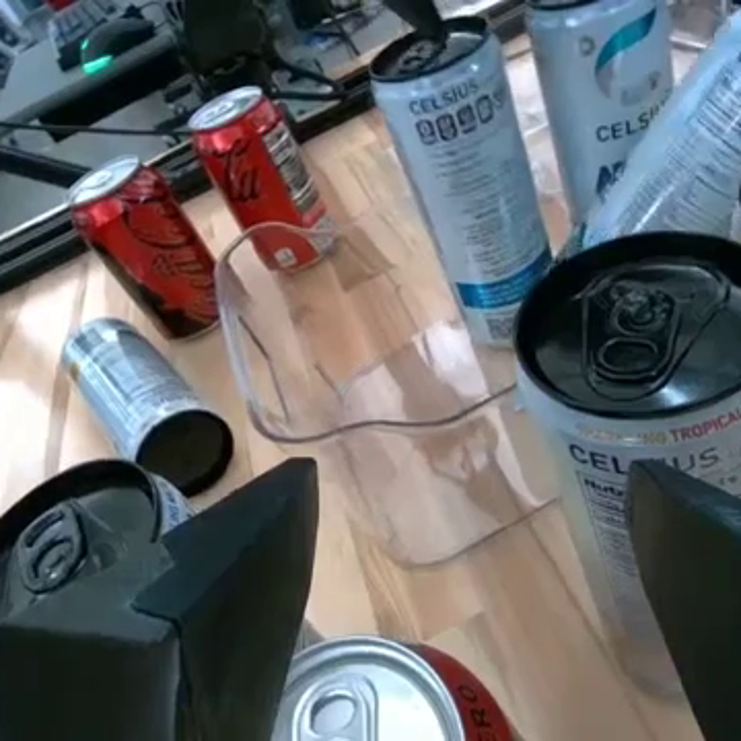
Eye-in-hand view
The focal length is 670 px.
I need to point straight at the silver-topped can at (x=649, y=340). How much left/right, how much up/down? (in inches)
right: 1.5 in, then up: 0.6 in
I need to point straight at the red can at (x=361, y=702). How much left/right, how much up/down? (in inches)
left: 0.8 in, then down: 2.1 in
I need to point straight at the dark can at (x=71, y=546). How much left/right, how much up/down? (in inches)
left: 3.4 in, then down: 1.3 in
Would a 0.6 in advance of the TCP along its approach vector fall short of the dark can at (x=71, y=546)? (yes/no)
yes
